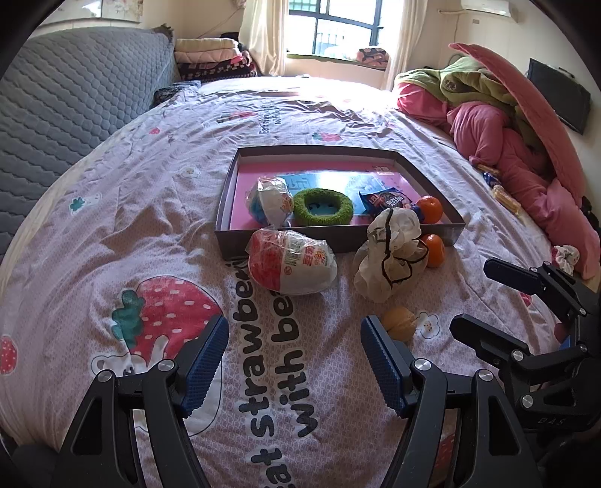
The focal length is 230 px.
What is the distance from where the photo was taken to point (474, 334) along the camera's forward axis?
99mm

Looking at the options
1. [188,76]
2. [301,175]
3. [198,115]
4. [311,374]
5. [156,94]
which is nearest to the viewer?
[311,374]

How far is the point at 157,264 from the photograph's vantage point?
215 millimetres

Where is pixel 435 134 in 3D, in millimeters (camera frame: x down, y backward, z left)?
(-464, -669, -524)

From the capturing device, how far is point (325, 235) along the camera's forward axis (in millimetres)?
227

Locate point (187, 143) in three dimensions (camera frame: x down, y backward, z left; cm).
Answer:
(-24.5, -41.5, 23.5)

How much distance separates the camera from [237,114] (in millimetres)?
559

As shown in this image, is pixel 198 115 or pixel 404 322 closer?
pixel 404 322

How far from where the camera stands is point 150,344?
0.533 feet

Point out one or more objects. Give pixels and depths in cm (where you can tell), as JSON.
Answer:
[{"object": "bag", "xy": [390, 258]}, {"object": "walnut", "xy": [399, 322], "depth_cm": 17.4}, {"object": "bedspread", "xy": [112, 233], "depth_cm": 23.8}, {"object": "ring", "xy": [322, 207]}, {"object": "snack packet", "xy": [390, 198], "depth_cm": 27.0}, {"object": "orange", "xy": [430, 208], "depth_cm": 26.0}]

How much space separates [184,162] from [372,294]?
1.233ft

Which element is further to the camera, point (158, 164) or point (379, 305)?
point (158, 164)

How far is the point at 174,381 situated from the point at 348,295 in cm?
16.7

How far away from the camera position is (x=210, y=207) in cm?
28.7

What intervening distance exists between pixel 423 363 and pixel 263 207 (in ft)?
0.638

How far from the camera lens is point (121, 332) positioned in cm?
16.3

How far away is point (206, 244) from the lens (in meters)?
0.247

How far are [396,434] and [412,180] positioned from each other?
0.374 m
